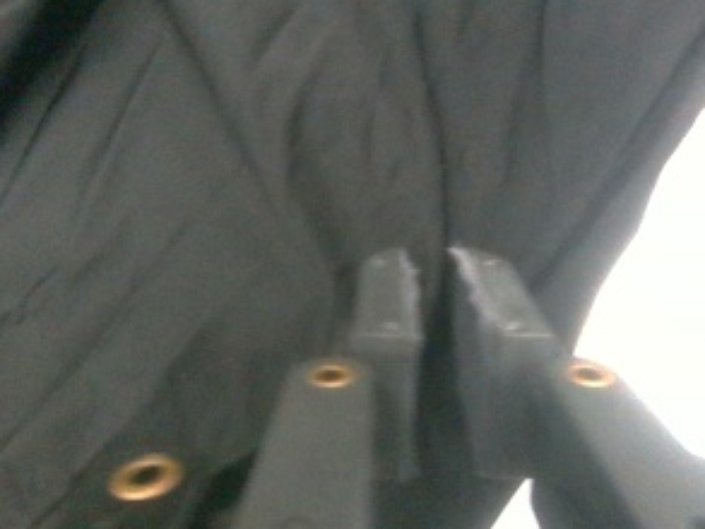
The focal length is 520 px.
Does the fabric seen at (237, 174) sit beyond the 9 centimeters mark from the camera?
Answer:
yep
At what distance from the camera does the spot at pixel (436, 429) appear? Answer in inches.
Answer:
approx. 3.7 inches
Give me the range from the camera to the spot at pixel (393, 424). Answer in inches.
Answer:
approx. 2.9 inches
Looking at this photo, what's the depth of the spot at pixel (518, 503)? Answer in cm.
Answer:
approx. 9.3 centimeters
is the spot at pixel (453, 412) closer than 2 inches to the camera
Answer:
nope
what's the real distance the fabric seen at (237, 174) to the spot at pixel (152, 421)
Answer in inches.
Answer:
approx. 2.2 inches
